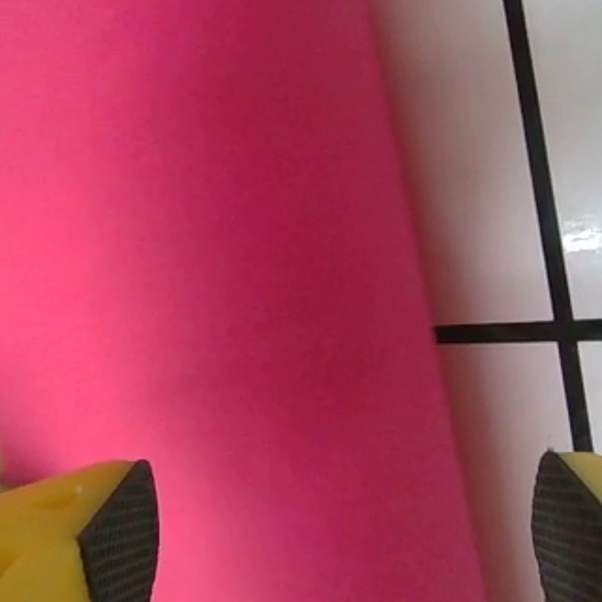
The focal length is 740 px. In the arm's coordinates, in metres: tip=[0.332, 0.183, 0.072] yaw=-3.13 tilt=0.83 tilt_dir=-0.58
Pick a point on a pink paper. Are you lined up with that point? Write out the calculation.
Pink paper: at (149, 83)
Where the gripper would land if lowered vertically: (564, 392)
Offset right in the image ≈ -0.031 m
Offset up in the image ≈ 0.054 m
Image right, in the arm's axes = (cos(yaw), sin(yaw)) = (cos(-3.13), sin(-3.13)) = (-1.000, -0.012)
Image up, in the arm's axes = (-sin(yaw), cos(yaw)) = (0.012, -1.000)
Move = offset right · image right + offset up · image up = -0.031 · (-1.000, -0.012) + 0.054 · (0.012, -1.000) = (0.032, -0.054) m
Target = tip + move = (0.332, 0.183) + (0.032, -0.054) = (0.364, 0.129) m
Distance to move = √(0.032² + (-0.054)²) = 0.063 m
Lined up (within 0.02 m)? 0.063 ≥ 0.02, so no
